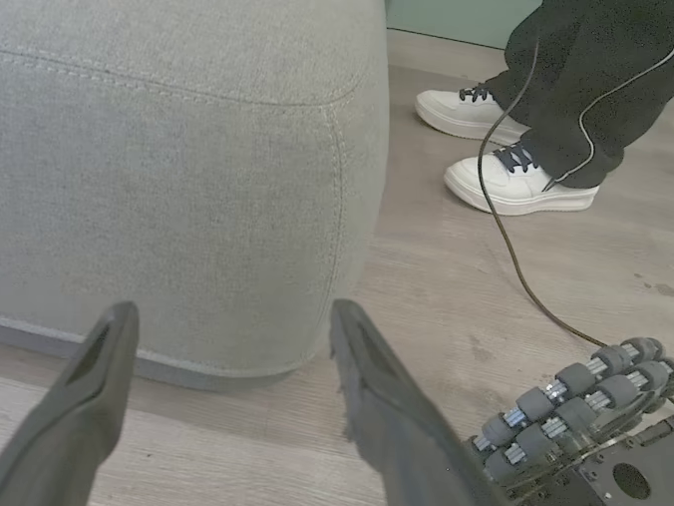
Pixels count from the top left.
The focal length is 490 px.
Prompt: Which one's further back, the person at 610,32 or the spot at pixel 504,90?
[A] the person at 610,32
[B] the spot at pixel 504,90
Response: B

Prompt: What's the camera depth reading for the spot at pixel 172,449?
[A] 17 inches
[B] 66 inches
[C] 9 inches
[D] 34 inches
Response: A

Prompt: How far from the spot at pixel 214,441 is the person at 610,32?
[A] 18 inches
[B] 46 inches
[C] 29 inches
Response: C

